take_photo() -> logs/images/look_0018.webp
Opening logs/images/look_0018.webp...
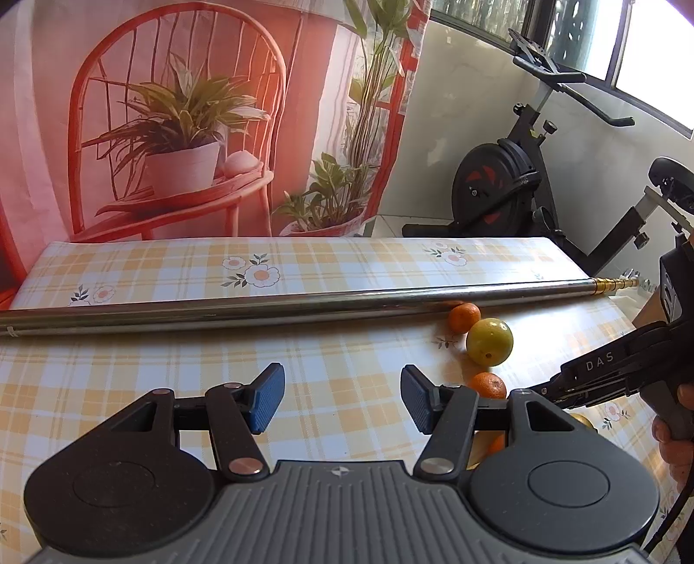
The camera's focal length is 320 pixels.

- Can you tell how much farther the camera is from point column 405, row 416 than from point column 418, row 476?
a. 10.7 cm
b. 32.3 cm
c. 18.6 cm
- c
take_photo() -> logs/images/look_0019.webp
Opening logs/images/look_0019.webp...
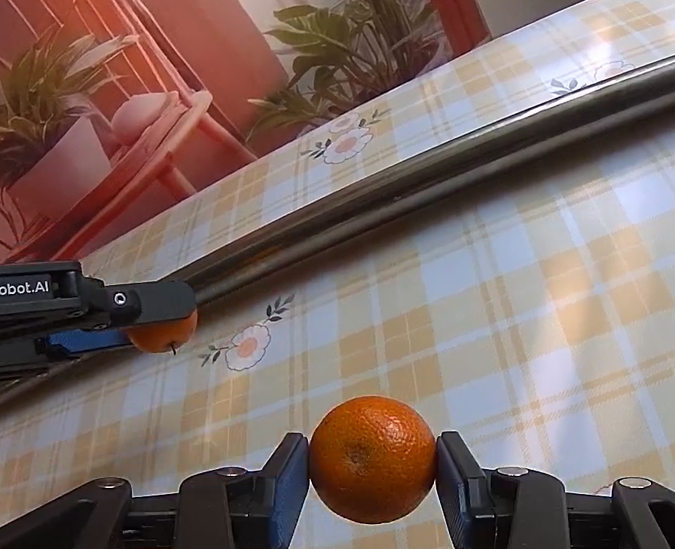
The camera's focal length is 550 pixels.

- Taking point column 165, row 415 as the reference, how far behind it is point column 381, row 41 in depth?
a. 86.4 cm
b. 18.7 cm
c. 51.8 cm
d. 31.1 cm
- c
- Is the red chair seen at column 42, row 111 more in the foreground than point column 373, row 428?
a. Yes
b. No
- b
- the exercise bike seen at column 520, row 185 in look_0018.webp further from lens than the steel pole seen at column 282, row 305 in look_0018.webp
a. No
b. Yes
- b
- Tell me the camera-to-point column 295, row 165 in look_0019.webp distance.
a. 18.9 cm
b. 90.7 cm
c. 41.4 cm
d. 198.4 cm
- c
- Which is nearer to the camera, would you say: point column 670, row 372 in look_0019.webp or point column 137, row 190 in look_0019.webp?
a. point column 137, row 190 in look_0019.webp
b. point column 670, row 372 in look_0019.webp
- b
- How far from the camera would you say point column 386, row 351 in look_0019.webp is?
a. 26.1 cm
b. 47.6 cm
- a
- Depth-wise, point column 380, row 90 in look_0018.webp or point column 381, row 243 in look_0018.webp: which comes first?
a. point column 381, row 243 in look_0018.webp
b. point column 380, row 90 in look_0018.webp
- a
